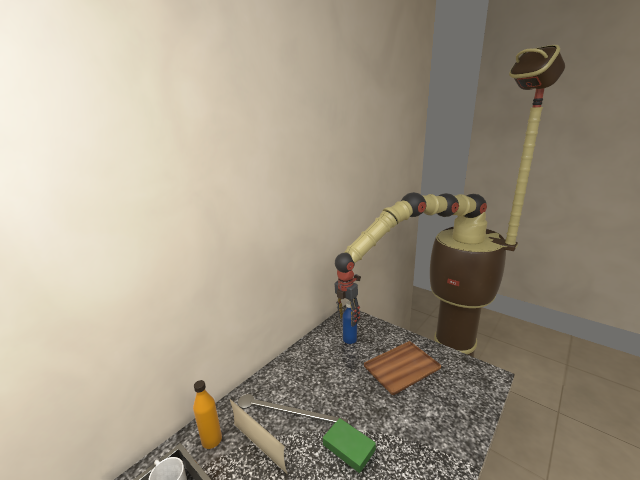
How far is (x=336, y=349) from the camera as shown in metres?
1.42

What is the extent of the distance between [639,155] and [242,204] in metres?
3.13

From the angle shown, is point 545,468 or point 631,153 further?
point 631,153

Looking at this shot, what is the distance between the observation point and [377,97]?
1.57m

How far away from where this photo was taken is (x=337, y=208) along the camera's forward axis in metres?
1.51

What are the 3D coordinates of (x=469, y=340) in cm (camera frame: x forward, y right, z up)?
(185.8, 87.3, -58.7)

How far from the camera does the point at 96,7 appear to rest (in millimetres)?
682

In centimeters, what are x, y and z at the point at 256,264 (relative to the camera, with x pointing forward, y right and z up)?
(118.8, -23.7, -9.1)

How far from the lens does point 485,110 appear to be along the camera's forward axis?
9.998ft

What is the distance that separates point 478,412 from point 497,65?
9.864 ft

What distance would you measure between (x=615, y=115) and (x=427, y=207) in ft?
7.53

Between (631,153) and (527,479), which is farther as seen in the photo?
(631,153)

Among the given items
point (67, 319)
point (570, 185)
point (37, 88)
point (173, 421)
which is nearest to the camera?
point (37, 88)

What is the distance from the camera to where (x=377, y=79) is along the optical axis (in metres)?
1.54

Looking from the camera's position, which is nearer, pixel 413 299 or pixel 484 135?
pixel 484 135

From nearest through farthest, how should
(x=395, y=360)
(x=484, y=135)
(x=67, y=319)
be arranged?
(x=67, y=319), (x=395, y=360), (x=484, y=135)

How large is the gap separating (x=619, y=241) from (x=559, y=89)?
1.38 m

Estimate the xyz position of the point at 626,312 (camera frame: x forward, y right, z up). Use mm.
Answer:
(2818, 2715, -642)

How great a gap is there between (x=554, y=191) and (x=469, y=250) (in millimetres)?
1951

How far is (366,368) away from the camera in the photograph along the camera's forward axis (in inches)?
51.15

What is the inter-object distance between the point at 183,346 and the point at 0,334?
445mm

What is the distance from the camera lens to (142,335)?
0.91m

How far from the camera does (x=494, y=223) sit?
10.823 ft
